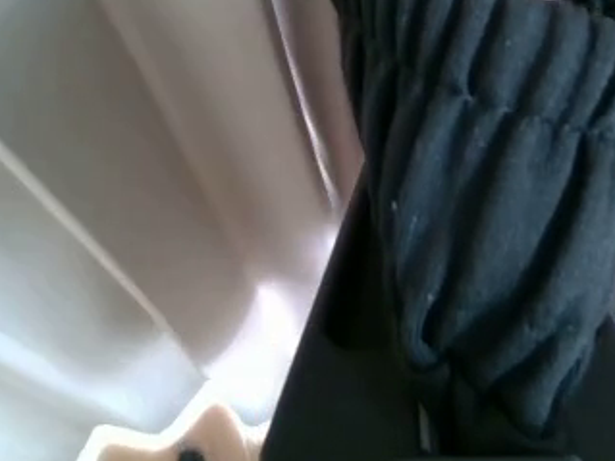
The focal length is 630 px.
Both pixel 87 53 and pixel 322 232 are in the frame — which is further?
pixel 322 232

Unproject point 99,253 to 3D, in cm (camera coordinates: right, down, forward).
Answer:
(-20.5, 2.2, 66.6)

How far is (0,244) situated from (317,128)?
304 mm

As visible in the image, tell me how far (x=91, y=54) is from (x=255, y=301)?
0.48 meters

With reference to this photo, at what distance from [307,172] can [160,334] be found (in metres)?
0.33

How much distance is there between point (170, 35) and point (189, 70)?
0.04 meters

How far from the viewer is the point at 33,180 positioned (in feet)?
1.78

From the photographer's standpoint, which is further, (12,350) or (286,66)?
(12,350)

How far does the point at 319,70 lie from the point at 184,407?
0.75 metres

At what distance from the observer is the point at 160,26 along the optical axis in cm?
47.1

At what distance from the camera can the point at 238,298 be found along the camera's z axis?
86.5 centimetres

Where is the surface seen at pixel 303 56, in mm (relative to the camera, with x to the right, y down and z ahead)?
(-2, -152, 547)

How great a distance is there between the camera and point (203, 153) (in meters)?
0.61

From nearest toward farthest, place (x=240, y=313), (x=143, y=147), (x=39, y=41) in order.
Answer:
1. (x=39, y=41)
2. (x=143, y=147)
3. (x=240, y=313)

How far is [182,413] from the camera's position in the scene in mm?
1148

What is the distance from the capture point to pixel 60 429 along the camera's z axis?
3.330 ft

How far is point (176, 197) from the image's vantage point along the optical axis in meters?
0.64

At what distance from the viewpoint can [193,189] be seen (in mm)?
645

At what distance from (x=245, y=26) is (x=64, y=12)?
0.431ft

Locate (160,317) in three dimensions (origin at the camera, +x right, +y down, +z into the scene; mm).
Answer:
(-181, 108, 835)

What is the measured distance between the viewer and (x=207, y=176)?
0.64 metres

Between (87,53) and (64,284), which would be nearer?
(87,53)

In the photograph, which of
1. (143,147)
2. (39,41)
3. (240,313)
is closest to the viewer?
(39,41)
